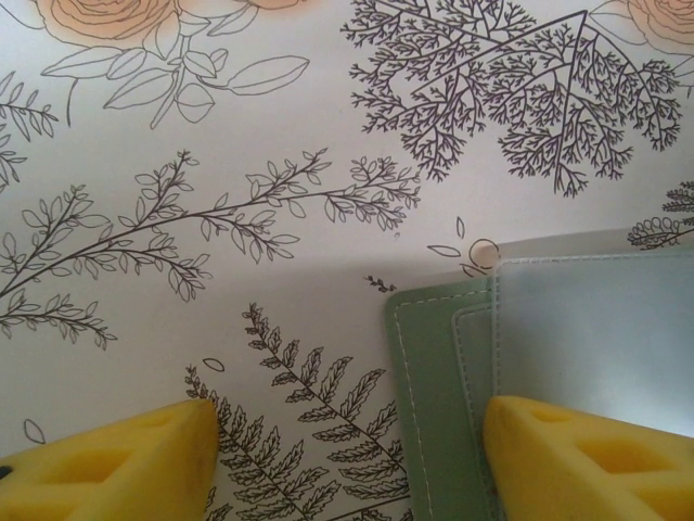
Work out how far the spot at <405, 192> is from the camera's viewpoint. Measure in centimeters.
10.1 cm
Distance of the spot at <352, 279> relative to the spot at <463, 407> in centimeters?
3.9 cm
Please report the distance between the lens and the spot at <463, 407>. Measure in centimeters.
9.7 cm
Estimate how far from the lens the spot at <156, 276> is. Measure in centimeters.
9.8 cm
